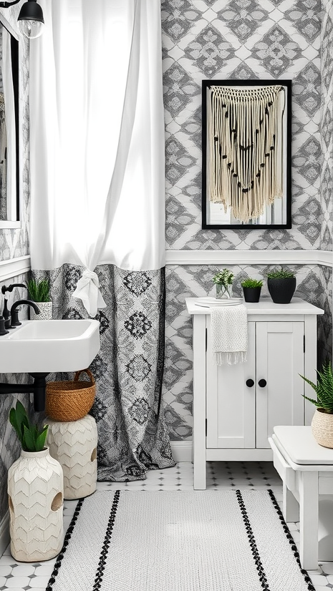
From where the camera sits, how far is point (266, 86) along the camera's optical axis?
345 cm

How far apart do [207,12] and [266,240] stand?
4.15ft

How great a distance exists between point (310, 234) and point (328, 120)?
0.61m

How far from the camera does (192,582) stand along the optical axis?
7.55ft

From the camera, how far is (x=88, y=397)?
3.06 m

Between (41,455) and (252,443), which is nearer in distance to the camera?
(41,455)

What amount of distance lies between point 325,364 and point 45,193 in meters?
1.72

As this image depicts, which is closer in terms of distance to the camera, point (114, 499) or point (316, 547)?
point (316, 547)

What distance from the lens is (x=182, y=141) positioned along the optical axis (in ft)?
11.5

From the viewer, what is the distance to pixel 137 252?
3388 mm

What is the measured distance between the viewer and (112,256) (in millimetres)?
3398

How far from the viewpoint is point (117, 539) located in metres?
2.64

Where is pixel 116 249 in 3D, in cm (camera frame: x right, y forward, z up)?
(-26, 340, 24)

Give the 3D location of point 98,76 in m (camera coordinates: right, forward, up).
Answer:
(-0.35, 3.31, 1.13)

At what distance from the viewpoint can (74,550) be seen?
8.43ft

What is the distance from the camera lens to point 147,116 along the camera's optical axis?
132 inches

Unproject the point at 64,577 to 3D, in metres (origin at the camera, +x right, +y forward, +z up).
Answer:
(-0.37, 2.36, -1.02)

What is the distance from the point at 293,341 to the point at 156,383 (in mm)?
824

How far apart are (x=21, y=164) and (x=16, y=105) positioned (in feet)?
1.02

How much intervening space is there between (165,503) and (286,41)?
246 cm
